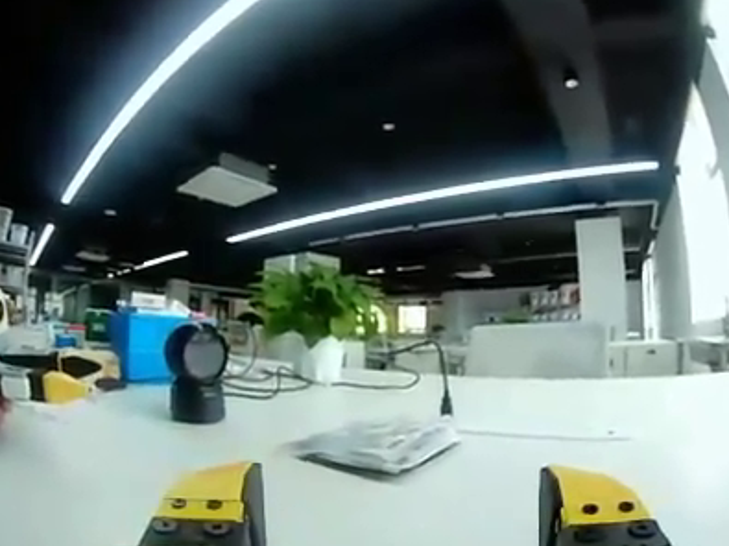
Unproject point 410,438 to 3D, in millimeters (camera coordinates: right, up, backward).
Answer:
(46, -177, -393)

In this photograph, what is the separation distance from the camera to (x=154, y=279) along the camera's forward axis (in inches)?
241.24

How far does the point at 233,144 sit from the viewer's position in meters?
3.700

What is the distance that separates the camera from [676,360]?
1.930 m

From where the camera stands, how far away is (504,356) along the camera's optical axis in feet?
3.677

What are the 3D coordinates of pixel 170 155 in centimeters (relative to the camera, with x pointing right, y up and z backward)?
(-219.2, 129.6, -385.9)

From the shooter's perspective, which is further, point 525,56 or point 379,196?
point 379,196

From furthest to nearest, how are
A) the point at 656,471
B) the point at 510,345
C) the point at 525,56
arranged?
the point at 525,56, the point at 510,345, the point at 656,471

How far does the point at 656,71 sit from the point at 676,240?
2292 millimetres

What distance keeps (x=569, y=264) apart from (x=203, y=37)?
5.114 meters

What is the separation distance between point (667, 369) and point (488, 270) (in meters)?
3.341

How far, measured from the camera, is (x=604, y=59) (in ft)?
6.836

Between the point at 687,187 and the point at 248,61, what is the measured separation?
411.7 centimetres

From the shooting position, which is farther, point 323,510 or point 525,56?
point 525,56

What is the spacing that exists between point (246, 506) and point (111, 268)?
24.815 ft

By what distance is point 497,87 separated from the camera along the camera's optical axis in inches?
104.71

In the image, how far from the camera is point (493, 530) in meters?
0.205

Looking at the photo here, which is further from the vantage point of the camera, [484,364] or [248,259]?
[248,259]

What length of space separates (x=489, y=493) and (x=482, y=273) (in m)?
5.249

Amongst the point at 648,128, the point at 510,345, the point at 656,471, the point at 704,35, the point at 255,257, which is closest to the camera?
the point at 656,471

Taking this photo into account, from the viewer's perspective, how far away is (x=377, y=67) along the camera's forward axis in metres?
2.621

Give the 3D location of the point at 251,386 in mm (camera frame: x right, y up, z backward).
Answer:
(-261, -253, -841)

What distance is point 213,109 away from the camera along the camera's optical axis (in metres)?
3.150
